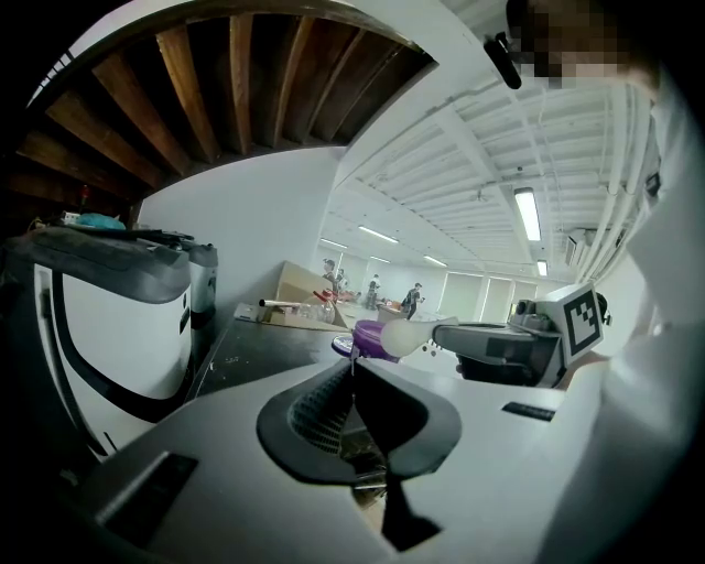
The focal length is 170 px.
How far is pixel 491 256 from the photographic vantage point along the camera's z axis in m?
3.63

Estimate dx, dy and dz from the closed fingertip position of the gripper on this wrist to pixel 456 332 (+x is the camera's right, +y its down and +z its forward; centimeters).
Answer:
(10.5, 0.4, 4.7)

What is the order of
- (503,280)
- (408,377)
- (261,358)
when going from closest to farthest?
(408,377), (261,358), (503,280)

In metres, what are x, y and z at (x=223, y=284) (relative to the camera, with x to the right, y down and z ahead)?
(-1.151, 0.057, 1.287)

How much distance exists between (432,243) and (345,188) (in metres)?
2.91

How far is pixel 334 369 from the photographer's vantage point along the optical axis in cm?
9.2

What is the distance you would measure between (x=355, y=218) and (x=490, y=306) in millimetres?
4658

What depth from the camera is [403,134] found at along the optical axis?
42.54 inches

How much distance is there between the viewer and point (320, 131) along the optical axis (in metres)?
1.27

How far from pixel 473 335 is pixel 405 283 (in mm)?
5337

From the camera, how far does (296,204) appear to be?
4.904ft

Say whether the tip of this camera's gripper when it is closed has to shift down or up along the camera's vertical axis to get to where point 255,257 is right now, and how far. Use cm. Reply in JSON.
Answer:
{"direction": "up", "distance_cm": 24.9}

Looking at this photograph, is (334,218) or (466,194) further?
(334,218)

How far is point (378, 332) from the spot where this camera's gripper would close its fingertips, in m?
0.45

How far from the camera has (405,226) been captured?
3631 millimetres

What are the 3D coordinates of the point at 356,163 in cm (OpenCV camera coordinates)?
(6.1, -129.9, 166.3)

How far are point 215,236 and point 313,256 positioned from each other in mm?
942

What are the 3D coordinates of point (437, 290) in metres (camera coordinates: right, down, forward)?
(2.731, 0.371, 4.886)

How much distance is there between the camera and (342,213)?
3.87 metres

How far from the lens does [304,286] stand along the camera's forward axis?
1524 millimetres

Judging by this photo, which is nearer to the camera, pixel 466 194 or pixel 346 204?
pixel 466 194

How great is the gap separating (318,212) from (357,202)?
1.74 meters

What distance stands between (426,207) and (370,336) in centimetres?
292.5

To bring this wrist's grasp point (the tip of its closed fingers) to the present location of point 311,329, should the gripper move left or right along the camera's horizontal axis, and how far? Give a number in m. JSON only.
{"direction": "left", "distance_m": 0.192}

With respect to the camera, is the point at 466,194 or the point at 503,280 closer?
the point at 466,194

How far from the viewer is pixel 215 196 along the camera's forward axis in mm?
1111

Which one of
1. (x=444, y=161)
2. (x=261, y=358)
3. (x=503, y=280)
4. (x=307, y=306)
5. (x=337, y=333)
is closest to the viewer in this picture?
(x=261, y=358)
